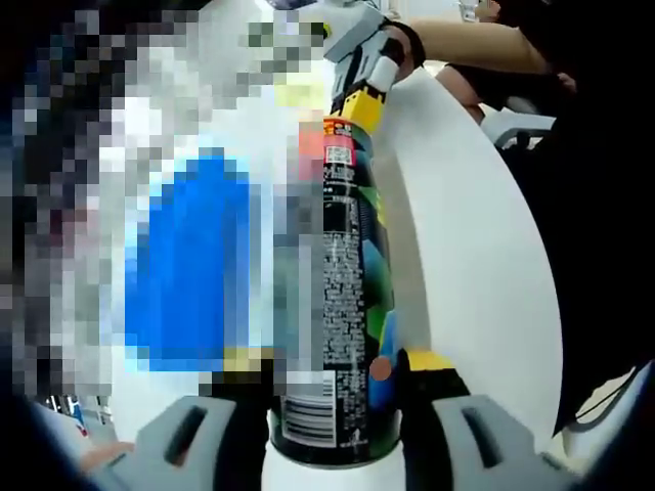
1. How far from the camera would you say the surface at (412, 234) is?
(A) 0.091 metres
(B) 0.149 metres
B
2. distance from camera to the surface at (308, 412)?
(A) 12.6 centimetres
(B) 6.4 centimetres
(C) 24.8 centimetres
B
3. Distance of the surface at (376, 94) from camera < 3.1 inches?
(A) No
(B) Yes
A
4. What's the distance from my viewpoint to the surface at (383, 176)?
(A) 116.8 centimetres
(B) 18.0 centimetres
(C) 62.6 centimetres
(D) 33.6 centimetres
B
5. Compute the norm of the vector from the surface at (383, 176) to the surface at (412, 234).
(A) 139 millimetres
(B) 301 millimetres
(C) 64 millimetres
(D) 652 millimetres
C
